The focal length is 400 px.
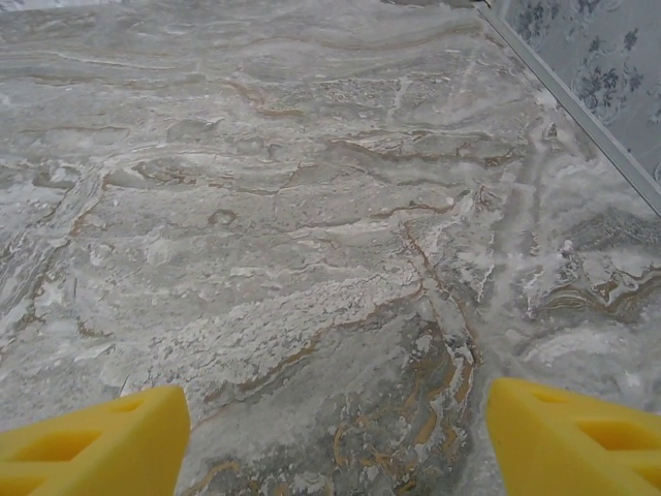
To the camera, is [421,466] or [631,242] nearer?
[421,466]

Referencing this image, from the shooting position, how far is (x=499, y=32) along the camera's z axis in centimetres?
33.1

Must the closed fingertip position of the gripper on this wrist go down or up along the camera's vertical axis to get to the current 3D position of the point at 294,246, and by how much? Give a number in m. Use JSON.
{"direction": "up", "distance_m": 0.036}

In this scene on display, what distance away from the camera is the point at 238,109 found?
0.268 metres

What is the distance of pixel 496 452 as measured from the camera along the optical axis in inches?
3.58

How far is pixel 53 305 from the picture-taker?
7.27 inches

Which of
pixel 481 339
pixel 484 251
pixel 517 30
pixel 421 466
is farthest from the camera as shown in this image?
pixel 517 30

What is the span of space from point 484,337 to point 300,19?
300mm

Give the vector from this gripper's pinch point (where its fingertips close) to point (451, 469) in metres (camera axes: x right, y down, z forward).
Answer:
(0.044, 0.047, 0.055)

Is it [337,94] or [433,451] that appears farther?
[337,94]

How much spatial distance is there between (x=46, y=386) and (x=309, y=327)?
110mm

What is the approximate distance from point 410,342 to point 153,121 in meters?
0.212

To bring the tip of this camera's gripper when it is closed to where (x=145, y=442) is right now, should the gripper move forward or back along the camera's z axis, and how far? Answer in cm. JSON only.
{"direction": "back", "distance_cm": 1.8}

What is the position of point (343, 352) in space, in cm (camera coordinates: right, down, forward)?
(0.5, 4.5, 17.4)

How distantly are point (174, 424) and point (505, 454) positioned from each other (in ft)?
0.236

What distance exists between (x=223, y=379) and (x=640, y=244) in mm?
218

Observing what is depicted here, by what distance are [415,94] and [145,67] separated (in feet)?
0.652

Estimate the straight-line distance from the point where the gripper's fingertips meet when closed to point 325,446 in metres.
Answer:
0.072

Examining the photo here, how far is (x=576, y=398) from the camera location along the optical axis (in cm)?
7.7

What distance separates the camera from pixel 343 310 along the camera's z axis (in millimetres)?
185

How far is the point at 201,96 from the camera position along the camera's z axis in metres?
0.276

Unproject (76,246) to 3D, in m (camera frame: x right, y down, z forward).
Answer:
(-0.130, -0.001, 0.204)

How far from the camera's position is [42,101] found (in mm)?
271

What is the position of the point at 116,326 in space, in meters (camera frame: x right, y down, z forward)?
(-0.097, 0.035, 0.180)

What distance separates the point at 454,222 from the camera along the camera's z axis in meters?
0.215

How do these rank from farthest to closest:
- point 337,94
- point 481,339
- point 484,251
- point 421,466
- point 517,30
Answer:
point 517,30
point 337,94
point 484,251
point 481,339
point 421,466

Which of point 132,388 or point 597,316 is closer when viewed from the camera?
point 132,388
